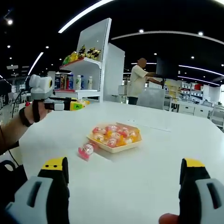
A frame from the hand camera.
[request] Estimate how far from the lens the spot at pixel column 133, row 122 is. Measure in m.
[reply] approximately 0.592 m
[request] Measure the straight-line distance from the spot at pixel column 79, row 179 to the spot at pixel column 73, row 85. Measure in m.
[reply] approximately 1.262 m
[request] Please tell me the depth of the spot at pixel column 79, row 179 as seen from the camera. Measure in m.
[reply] approximately 0.185 m
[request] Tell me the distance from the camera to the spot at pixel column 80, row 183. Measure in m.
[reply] approximately 0.173 m
